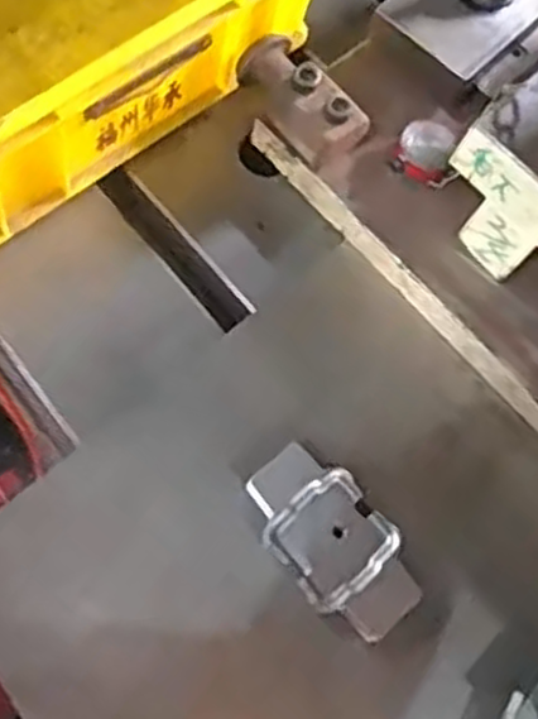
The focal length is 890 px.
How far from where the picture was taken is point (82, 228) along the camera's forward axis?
60.2cm

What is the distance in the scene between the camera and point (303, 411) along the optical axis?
1.873 feet

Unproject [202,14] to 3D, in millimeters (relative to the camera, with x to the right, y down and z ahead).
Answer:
(-39, -210, 517)

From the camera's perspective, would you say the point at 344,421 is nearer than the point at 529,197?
No

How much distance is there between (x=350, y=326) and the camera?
0.597 m

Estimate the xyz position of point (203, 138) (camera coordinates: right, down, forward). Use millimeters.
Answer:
(-47, -159, 626)

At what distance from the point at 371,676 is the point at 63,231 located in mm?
328

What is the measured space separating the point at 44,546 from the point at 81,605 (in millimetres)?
38

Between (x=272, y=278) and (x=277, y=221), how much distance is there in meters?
0.044

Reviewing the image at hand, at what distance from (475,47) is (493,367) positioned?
0.214 m

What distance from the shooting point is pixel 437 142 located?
0.591m

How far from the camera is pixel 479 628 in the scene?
0.554 meters

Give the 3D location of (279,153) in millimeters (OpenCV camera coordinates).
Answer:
(8, -145, 616)

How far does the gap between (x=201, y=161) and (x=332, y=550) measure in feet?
0.897

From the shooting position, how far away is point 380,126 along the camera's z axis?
605 millimetres

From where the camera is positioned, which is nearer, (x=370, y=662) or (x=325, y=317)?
(x=370, y=662)

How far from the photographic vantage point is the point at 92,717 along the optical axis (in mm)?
515

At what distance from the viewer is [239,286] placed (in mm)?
593

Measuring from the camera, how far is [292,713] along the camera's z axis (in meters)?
0.524

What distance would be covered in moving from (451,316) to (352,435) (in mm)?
98

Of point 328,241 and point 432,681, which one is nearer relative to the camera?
point 432,681
